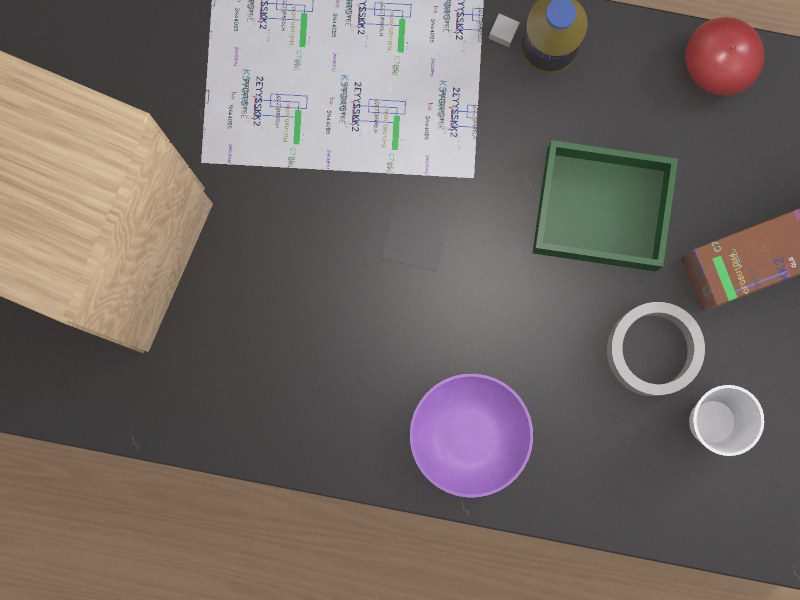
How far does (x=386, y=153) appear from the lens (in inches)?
82.19

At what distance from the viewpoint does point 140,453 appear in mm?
2062

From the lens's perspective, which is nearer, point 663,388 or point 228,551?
point 663,388

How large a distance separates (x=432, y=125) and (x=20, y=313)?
0.490 metres

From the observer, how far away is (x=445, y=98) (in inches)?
82.37

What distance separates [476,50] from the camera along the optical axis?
2.096m

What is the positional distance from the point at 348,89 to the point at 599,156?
0.929 feet

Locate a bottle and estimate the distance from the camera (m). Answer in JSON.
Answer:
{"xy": [553, 35], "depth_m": 1.962}

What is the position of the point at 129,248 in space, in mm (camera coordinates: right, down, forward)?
(-240, -46, 1707)

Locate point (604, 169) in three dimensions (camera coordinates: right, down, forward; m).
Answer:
(0.222, -0.142, 2.083)

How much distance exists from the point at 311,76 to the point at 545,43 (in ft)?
0.900

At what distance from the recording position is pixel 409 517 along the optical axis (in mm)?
2863

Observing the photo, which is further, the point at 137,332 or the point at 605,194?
the point at 605,194

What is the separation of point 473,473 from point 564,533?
117 millimetres

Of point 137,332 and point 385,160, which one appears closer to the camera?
point 137,332

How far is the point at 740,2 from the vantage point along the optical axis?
292.3 centimetres

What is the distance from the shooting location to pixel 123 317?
1.825 m

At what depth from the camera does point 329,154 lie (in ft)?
6.849
